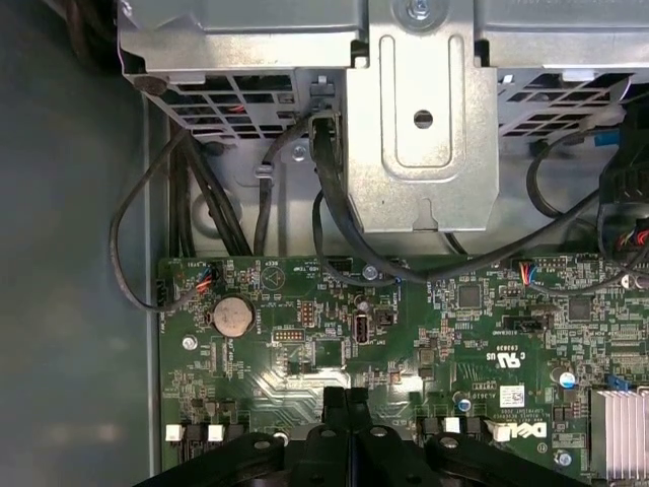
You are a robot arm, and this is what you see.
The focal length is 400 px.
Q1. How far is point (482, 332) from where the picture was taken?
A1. 0.209m.

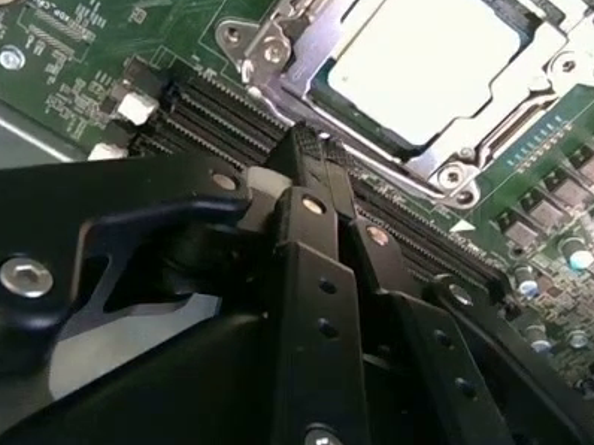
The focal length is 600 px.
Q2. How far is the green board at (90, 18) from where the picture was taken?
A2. 0.170m.

